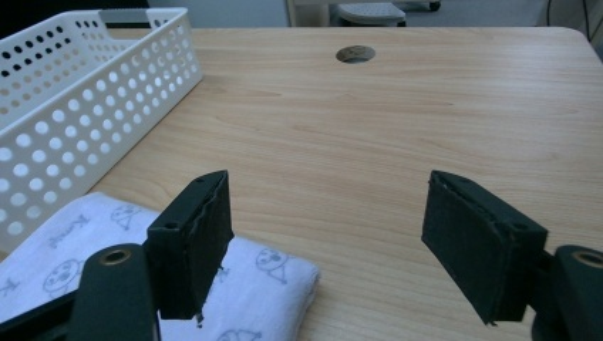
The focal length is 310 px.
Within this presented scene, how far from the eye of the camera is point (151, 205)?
0.25m

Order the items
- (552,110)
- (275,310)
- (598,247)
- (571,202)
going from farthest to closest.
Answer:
(552,110), (571,202), (598,247), (275,310)

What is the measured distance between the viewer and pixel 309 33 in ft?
1.49

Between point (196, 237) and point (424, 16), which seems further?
point (424, 16)

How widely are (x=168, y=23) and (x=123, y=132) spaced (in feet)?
0.41

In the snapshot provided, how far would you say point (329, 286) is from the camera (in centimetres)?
18.5

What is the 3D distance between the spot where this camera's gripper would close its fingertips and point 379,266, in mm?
101

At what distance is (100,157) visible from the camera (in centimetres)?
27.4

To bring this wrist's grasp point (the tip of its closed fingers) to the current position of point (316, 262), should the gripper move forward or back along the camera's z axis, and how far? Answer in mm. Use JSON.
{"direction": "forward", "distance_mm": 84}

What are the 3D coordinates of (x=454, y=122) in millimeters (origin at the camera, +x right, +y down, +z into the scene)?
(136, -42, 272)

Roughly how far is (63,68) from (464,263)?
1.696ft

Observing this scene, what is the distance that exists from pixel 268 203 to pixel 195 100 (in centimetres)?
19.3

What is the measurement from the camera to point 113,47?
414 millimetres

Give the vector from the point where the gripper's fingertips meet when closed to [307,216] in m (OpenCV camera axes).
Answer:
(-0.004, 0.027, 0.111)

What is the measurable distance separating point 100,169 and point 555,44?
0.49 m

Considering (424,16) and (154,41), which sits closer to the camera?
(154,41)

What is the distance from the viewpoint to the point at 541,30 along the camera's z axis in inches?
14.57

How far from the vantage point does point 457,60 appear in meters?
0.35

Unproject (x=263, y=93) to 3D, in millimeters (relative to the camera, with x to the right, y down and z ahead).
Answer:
(-42, -88, 353)

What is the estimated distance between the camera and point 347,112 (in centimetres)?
30.3

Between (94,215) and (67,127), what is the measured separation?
3.26 inches

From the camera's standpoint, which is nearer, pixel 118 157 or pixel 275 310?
pixel 275 310

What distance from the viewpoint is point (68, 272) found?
0.18m

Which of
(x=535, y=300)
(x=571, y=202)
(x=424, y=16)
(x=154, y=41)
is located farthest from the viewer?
(x=424, y=16)

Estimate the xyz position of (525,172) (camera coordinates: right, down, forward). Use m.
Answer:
(0.164, 0.002, 0.223)

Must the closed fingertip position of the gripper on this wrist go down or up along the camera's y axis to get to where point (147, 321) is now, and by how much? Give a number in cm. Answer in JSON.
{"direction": "down", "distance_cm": 1.7}

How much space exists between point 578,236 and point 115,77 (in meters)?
0.37
